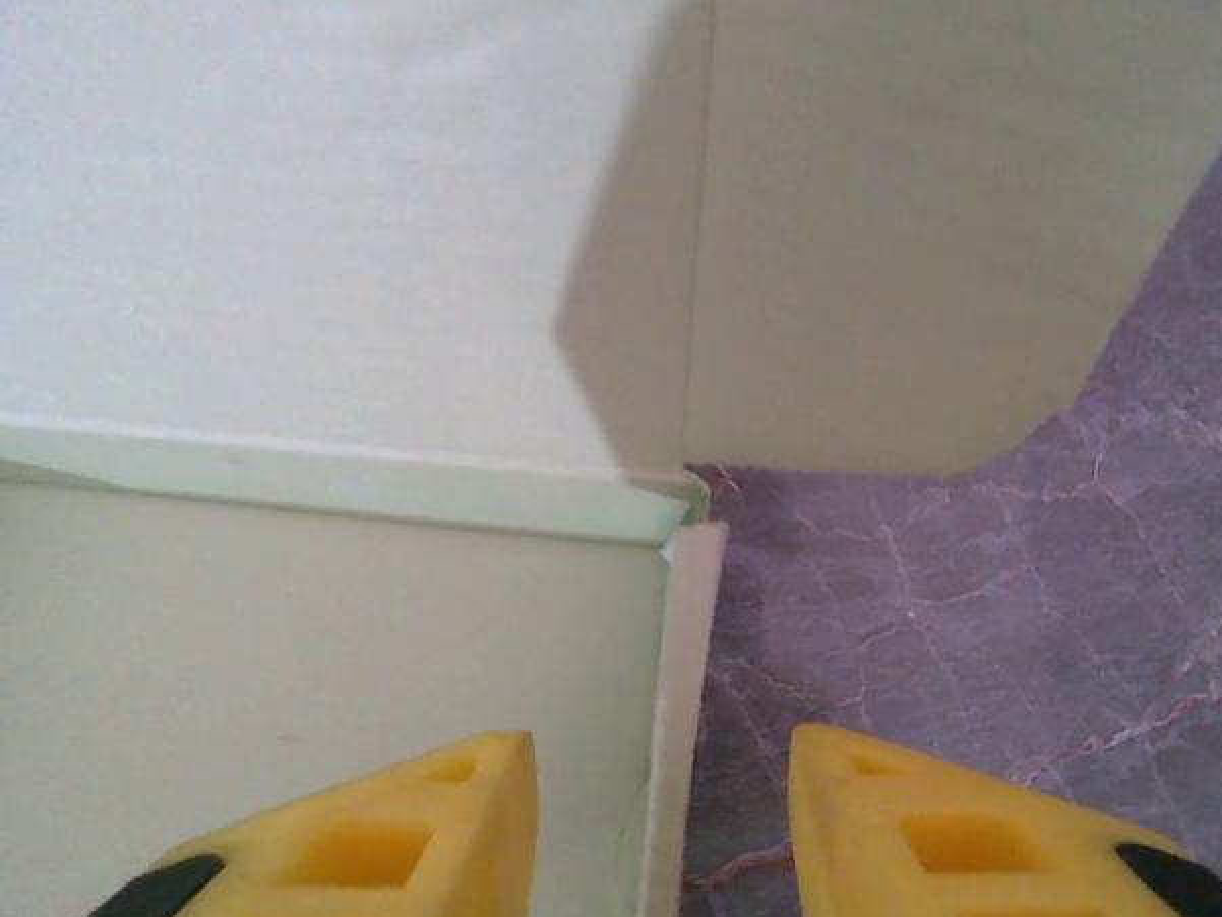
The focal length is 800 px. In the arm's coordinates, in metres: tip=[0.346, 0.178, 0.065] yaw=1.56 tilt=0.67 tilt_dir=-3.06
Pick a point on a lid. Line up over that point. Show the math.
Lid: pixel (928, 184)
Spot straight below the gripper: (678, 723)
Error right in the picture ≈ 0.035 m
Error up in the picture ≈ 0.072 m
Picture right, in the arm's axes = (cos(yaw), sin(yaw)) = (cos(1.56), sin(1.56)) = (0.011, 1.000)
Picture up, in the arm's axes = (-sin(yaw), cos(yaw)) = (-1.000, 0.011)
Move = error right × picture right + error up × picture up = 0.035 × (0.011, 1.000) + 0.072 × (-1.000, 0.011) = (-0.072, 0.036) m
New position = tip + move = (0.346, 0.178) + (-0.072, 0.036) = (0.274, 0.214) m
Length of the move = √((-0.072)² + 0.036²) = 0.080 m
Lined up before moving (within 0.02 m)? 0.080 ≥ 0.02, so no
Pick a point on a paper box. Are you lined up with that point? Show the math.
Paper box: pixel (712, 271)
Spot straight below the gripper: (678, 723)
Error right in the picture ≈ 0.006 m
Error up in the picture ≈ 0.061 m
Picture right, in the arm's axes = (cos(yaw), sin(yaw)) = (cos(1.56), sin(1.56)) = (0.011, 1.000)
Picture up, in the arm's axes = (-sin(yaw), cos(yaw)) = (-1.000, 0.011)
Move = error right × picture right + error up × picture up = 0.006 × (0.011, 1.000) + 0.061 × (-1.000, 0.011) = (-0.061, 0.007) m
New position = tip + move = (0.346, 0.178) + (-0.061, 0.007) = (0.285, 0.185) m
Length of the move = √((-0.061)² + 0.007²) = 0.061 m
Lined up (within 0.02 m)? 0.061 ≥ 0.02, so no
